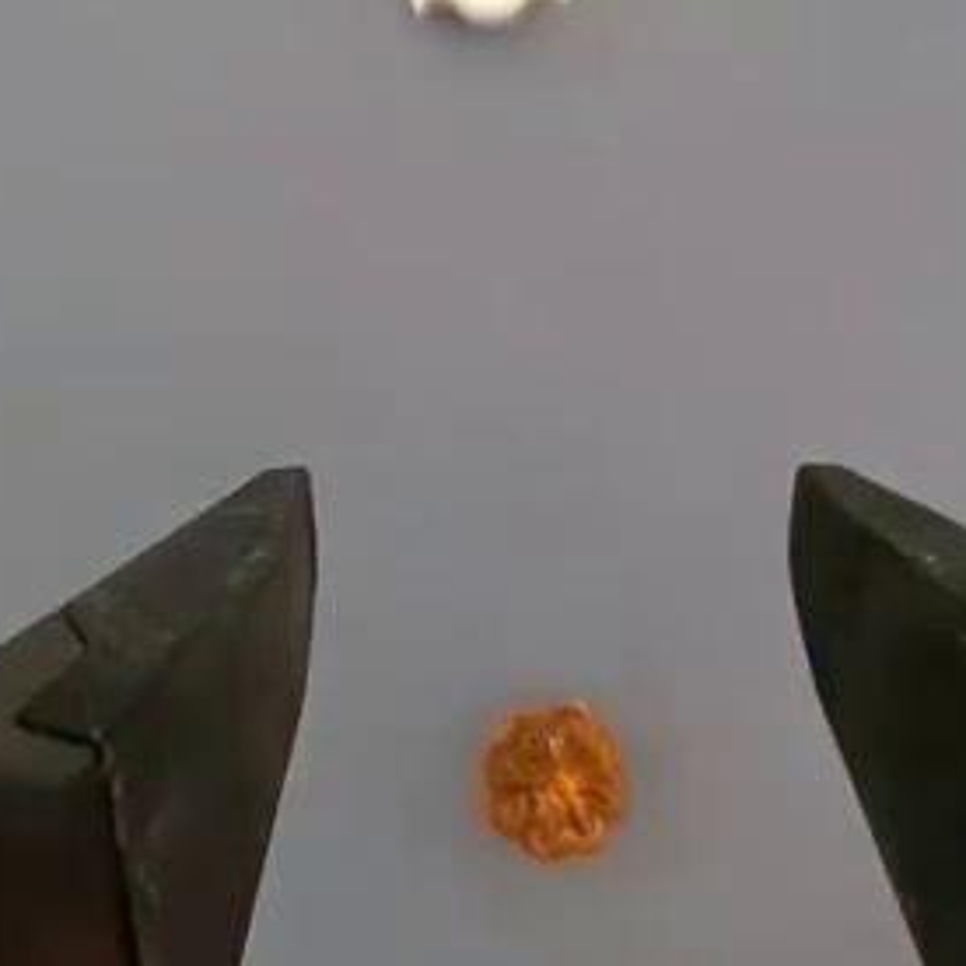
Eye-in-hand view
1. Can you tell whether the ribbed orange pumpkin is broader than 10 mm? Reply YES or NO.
YES
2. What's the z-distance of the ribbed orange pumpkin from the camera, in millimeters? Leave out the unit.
170
